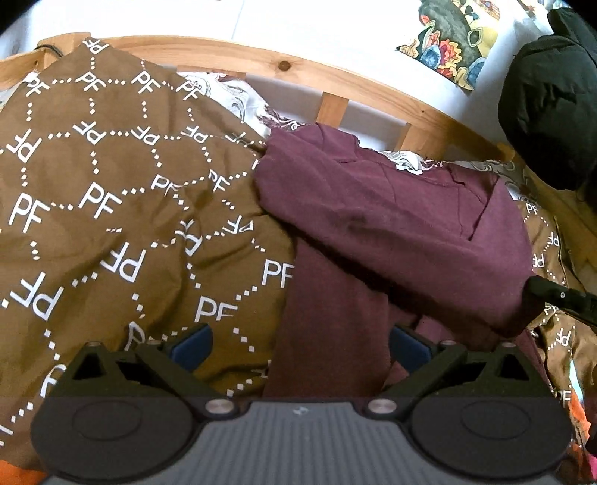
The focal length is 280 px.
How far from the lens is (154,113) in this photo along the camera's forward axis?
10.07 inches

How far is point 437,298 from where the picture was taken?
0.801 ft

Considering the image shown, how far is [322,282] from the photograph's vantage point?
25.0 centimetres

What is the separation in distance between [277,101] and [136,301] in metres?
0.419

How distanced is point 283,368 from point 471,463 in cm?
16.4

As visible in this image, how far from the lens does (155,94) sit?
0.254 metres

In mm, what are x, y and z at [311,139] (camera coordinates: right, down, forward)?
(14, -185, 399)

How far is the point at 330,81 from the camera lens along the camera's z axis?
41.0 centimetres

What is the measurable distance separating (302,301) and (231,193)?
15.1cm

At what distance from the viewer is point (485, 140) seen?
522 millimetres

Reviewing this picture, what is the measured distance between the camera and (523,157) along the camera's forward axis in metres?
0.359

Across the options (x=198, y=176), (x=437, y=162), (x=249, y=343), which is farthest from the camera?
(x=437, y=162)

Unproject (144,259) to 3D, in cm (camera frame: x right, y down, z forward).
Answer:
(-11.9, 0.0, 18.5)

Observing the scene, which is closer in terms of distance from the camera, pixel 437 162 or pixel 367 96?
pixel 367 96

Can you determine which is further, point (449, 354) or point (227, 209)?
point (227, 209)

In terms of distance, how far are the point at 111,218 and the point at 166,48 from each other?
13.60 inches

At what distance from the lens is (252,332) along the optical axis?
8.32 inches
